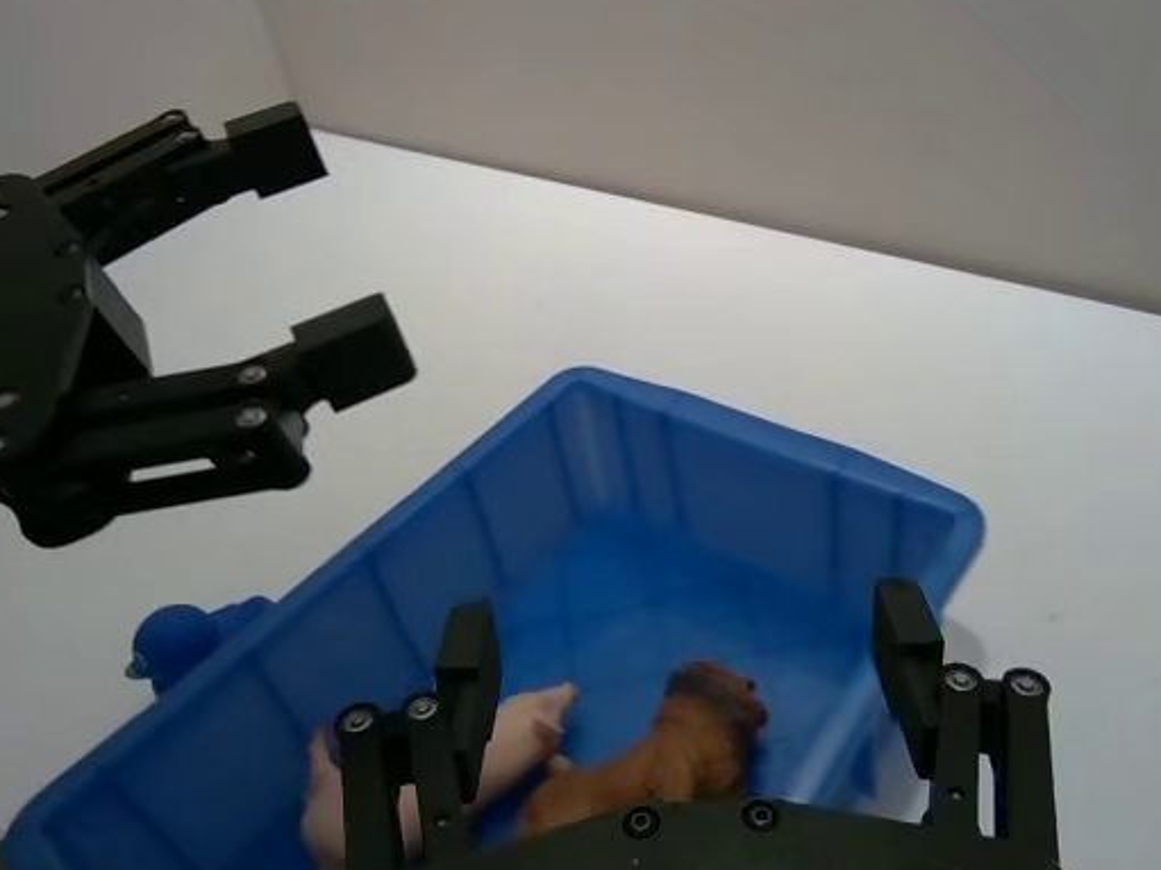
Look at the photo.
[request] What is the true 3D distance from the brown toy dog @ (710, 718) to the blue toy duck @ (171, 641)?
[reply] ~196 mm
